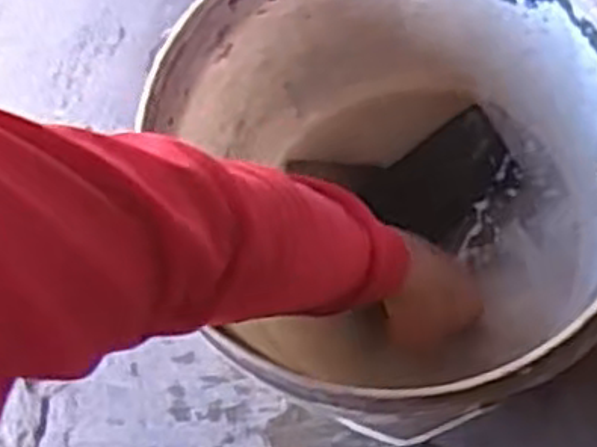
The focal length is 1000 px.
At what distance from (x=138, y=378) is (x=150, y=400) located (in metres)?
0.022

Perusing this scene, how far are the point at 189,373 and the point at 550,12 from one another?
427 millimetres

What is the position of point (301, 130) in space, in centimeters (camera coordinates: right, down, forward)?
(0.3, -7.5, 81.1)

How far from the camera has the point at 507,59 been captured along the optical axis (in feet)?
2.378

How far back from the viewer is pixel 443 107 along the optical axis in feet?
2.717

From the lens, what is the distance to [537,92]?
75.4 cm

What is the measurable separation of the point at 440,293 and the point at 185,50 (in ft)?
0.821

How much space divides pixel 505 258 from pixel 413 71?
16.5 cm

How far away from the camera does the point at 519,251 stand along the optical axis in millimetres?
764

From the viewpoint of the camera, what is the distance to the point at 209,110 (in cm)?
67.6

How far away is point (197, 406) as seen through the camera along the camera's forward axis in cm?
85.0

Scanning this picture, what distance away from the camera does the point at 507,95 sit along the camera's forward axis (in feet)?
2.572

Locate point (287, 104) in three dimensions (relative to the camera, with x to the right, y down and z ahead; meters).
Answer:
(-0.007, -0.091, 0.768)

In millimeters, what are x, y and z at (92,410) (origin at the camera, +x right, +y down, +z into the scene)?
(-168, 154, 863)

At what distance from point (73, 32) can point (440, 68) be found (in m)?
0.381

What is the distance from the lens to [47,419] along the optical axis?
2.842ft

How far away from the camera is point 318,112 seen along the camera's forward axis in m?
0.806
